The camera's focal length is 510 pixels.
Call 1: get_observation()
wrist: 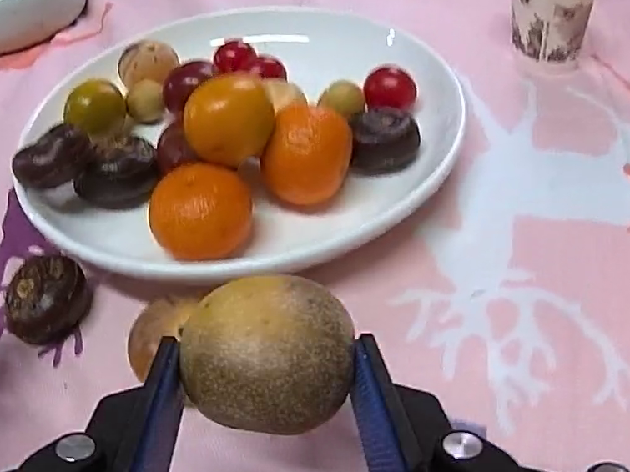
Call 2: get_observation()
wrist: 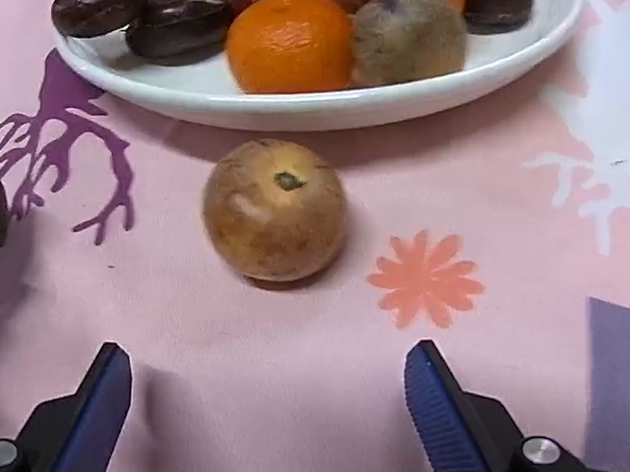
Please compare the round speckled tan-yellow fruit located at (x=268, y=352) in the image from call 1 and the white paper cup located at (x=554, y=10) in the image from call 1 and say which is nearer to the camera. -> The round speckled tan-yellow fruit
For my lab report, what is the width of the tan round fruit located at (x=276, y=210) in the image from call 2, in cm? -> 4 centimetres
